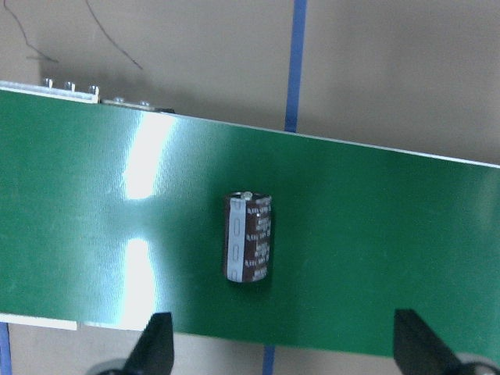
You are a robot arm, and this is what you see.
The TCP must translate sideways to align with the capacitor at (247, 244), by 16 mm left.
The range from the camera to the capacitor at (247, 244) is 227 mm.
